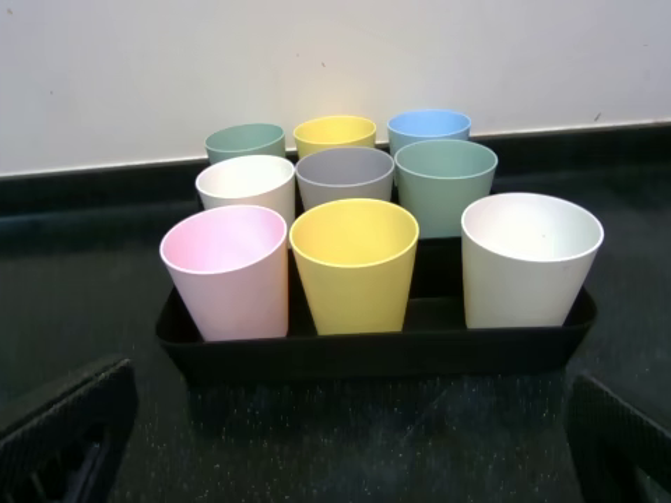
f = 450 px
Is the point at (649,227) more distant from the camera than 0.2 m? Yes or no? Yes.
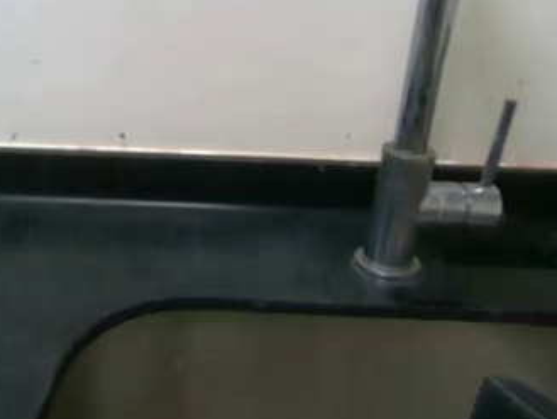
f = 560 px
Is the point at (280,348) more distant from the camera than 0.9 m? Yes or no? No.
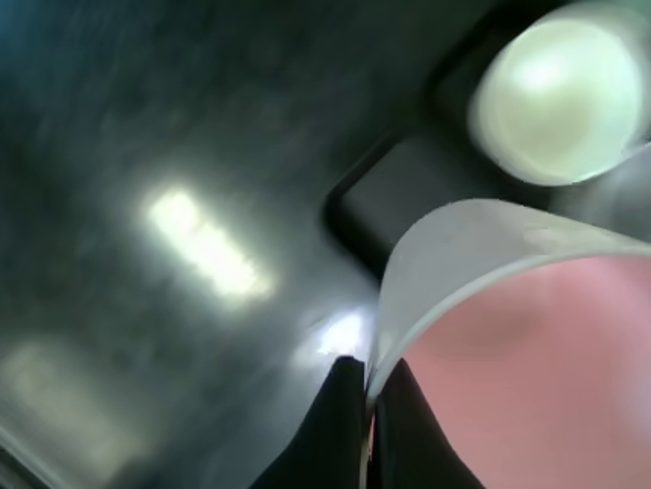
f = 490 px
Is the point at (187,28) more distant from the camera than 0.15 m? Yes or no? Yes.
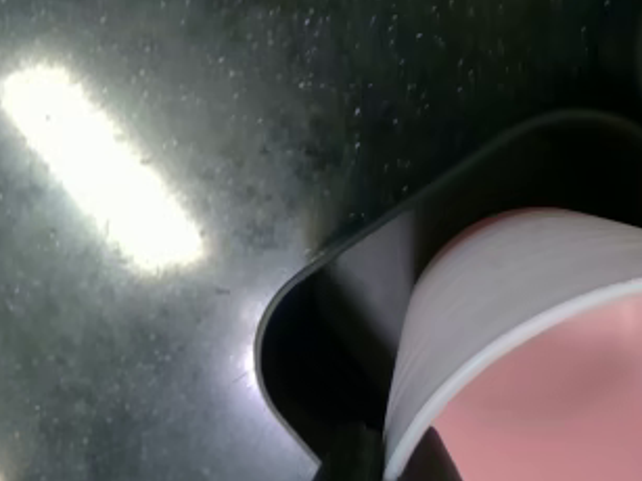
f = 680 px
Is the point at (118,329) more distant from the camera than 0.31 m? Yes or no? No.
